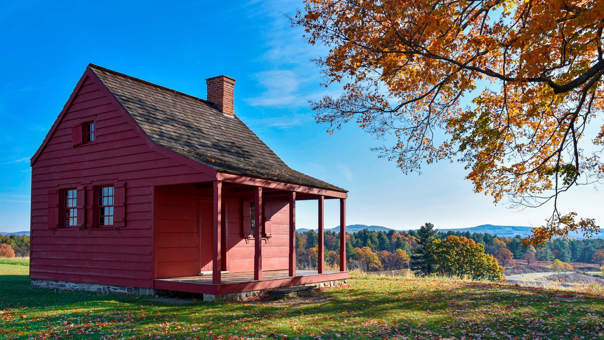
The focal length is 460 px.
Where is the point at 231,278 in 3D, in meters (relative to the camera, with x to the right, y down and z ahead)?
(-1.89, 2.91, 12.40)

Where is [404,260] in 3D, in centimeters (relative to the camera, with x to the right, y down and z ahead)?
(1651, 1454, 7413)

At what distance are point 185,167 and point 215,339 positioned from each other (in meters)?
4.96

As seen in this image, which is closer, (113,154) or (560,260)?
(113,154)

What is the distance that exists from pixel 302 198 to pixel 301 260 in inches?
1984

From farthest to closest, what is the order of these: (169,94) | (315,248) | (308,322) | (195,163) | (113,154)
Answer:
(315,248) > (169,94) > (113,154) > (195,163) > (308,322)

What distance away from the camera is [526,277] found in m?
71.1

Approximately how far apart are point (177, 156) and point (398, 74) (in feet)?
19.8

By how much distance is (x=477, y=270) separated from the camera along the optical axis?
5126 centimetres

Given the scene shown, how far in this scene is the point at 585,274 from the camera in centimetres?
6121

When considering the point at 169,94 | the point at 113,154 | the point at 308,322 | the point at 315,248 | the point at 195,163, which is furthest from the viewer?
the point at 315,248

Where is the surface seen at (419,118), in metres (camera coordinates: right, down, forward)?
(3.09, -1.37, 12.10)

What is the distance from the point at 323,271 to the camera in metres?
14.0

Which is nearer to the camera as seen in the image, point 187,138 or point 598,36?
point 598,36

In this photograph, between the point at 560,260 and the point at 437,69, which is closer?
the point at 437,69

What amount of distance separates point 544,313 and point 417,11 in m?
6.96

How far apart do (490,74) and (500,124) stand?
167 cm

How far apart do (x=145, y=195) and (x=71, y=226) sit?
345cm

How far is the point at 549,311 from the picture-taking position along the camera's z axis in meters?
9.95

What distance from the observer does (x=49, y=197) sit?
46.3ft

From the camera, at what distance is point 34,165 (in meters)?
15.0

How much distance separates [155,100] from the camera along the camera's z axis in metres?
14.7

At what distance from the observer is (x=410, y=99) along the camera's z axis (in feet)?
42.7
